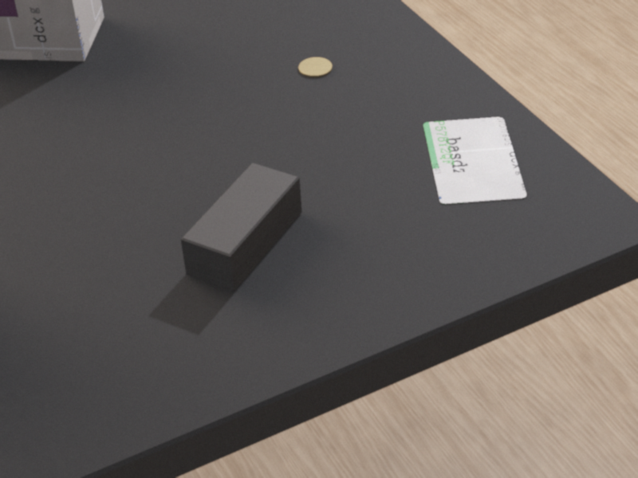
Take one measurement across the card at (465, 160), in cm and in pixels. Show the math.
Physical span ≈ 5.4 cm
Edge pixels: (432, 163), (514, 157)
Span in the image = √((514 - 432)² + (163 - 157)²) = 82 px
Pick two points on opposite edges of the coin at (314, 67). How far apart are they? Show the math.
Physical span ≈ 2.3 cm
Edge pixels: (299, 67), (332, 67)
Span in the image = 332 - 299 = 33 px
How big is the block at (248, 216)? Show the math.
Physical span ≈ 8.5 cm
Edge pixels: (196, 278), (286, 173)
Span in the image = √((286 - 196)² + (278 - 173)²) = 138 px
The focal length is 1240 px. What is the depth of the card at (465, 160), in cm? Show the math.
Depth = focal length × physical span / span in the image = 1240 × 5.4 / 82 = 81.7 cm
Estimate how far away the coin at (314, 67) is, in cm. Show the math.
Depth = focal length × physical span / span in the image = 1240 × 2.3 / 33 = 86.4 cm
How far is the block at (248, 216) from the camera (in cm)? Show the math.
Depth = focal length × physical span / span in the image = 1240 × 8.5 / 138 = 76.4 cm
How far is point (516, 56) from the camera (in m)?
2.273
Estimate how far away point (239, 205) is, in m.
0.728
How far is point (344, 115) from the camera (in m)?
0.842
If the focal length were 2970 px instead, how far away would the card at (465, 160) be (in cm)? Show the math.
Depth = focal length × physical span / span in the image = 2970 × 5.4 / 82 = 195.6 cm
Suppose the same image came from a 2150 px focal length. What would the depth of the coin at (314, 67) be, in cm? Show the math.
Depth = focal length × physical span / span in the image = 2150 × 2.3 / 33 = 149.8 cm
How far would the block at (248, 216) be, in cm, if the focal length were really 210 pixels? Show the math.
Depth = focal length × physical span / span in the image = 210 × 8.5 / 138 = 12.9 cm
